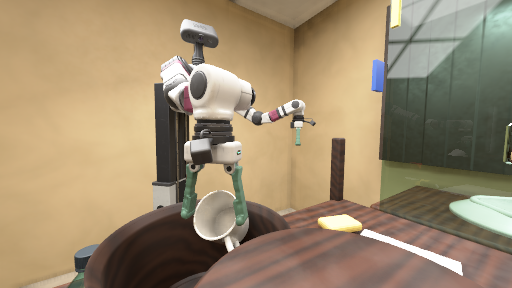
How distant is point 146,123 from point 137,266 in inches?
63.80

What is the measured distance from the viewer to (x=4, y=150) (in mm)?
1226

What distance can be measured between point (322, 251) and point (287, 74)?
8.518 ft

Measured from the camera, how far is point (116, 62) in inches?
59.77

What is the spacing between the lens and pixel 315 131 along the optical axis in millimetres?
2291

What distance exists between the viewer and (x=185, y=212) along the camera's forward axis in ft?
1.016

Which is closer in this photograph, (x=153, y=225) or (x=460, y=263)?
(x=153, y=225)

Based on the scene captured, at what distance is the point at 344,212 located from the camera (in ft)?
2.484

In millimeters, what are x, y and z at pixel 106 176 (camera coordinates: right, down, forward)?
(-1268, 276, 1527)

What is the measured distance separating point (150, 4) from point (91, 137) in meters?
1.275

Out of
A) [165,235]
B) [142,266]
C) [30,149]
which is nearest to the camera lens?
[142,266]

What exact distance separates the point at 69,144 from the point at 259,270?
1.892 m

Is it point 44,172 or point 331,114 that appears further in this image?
point 331,114

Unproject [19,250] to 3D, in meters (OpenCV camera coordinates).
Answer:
(-1.694, 0.763, 1.289)

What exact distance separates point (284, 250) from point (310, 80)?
2419 mm

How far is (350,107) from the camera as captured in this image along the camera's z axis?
1.902m

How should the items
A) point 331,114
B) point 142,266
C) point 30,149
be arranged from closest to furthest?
point 142,266
point 30,149
point 331,114

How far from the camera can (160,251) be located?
14.04 inches

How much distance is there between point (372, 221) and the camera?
2.237 ft

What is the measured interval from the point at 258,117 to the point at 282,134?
1.555 m

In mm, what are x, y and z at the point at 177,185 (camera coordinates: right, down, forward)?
(-413, 218, 947)

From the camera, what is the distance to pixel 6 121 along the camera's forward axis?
1.224 m

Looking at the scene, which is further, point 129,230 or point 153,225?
point 153,225
